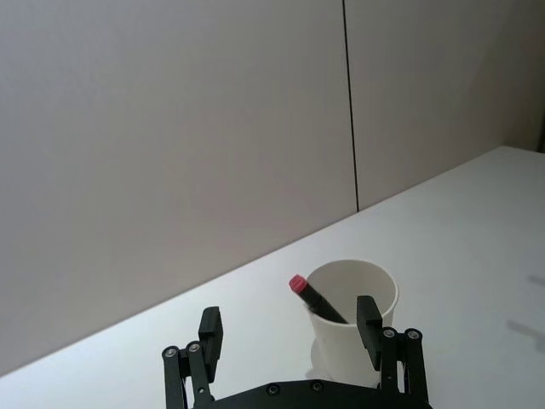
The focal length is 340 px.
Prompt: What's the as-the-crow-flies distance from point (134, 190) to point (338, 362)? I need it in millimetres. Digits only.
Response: 345

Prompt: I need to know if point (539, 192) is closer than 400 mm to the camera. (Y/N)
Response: N

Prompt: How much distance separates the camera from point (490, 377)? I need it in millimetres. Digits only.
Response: 374

